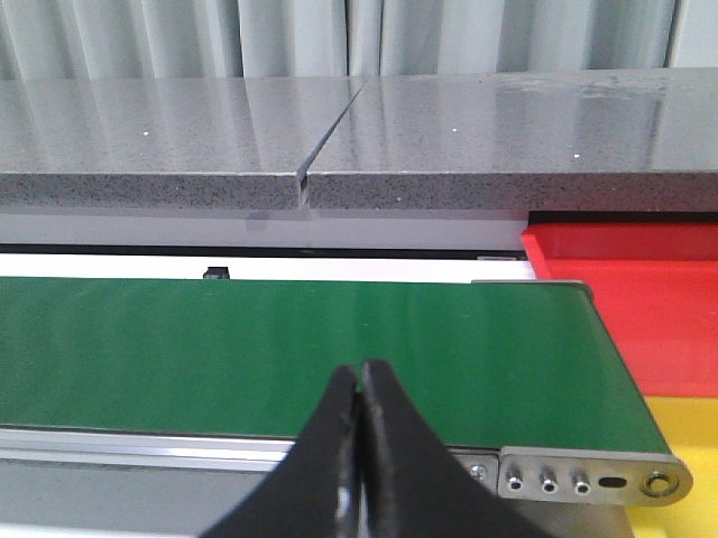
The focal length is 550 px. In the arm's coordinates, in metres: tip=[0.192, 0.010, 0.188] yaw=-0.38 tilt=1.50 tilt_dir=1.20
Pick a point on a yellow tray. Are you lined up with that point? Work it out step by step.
Yellow tray: pixel (687, 419)
Spot straight below the gripper: below the image
Gap right in the image ≈ 0.183 m
Gap up in the image ≈ 0.170 m
Image right, in the arm's axes = (cos(yaw), sin(yaw)) = (cos(-0.38), sin(-0.38)) = (0.929, -0.371)
Image up, in the arm's axes = (-sin(yaw), cos(yaw)) = (0.371, 0.929)
Move = gap right × image right + gap up × image up = 0.183 × (0.929, -0.371) + 0.170 × (0.371, 0.929) = (0.233, 0.090) m
Goal = tip + move = (0.192, 0.010) + (0.233, 0.090) = (0.425, 0.100) m
Length of the move = √(0.233² + 0.090²) = 0.250 m
Lined up (within 0.02 m)? 0.250 ≥ 0.02, so no
